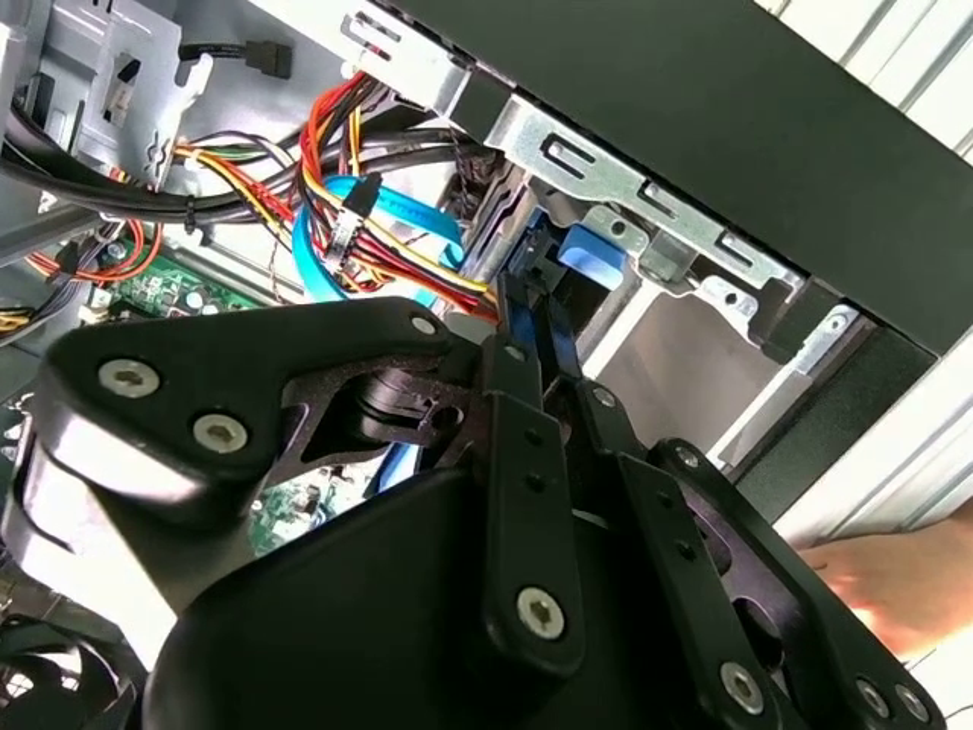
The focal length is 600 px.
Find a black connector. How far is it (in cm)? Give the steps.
Position in the image: (268, 57)
Endpoints: (243, 53), (292, 63)
Apparent size = sqrt((292 - 243)**2 + (63 - 53)**2) = 50 px
True size ~ 2.1 cm
Depth = focal length * true size / apparent size = 600 * 2.1 / 50 = 25.2 cm
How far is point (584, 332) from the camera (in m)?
0.165
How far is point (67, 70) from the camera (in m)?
0.261
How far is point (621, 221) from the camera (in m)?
0.145
